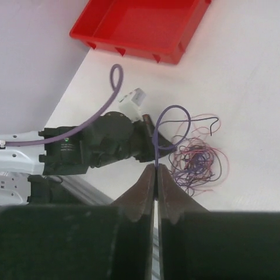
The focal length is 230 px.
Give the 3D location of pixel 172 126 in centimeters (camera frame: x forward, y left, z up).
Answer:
(60.2, -8.7, 3.8)

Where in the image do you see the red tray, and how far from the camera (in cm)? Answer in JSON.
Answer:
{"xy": [145, 24], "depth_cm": 78.5}

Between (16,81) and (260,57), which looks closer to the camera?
(260,57)

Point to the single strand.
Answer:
(155, 137)

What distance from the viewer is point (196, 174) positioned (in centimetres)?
52.8

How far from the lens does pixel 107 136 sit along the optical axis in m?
0.380

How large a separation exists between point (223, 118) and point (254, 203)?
0.212 metres

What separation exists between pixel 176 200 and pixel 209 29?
0.702 m

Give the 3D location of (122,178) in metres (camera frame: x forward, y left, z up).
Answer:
(0.613, 0.044, -0.100)

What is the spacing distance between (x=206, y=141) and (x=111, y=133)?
0.266m

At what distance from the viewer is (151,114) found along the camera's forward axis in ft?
2.112

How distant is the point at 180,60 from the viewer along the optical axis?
666 mm

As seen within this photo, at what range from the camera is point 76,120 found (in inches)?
29.84

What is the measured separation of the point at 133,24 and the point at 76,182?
1.877 feet

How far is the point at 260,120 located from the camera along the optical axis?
19.99 inches

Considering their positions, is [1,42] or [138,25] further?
[138,25]

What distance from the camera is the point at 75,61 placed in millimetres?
937

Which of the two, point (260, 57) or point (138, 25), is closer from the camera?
point (260, 57)

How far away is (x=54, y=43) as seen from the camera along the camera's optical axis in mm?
843
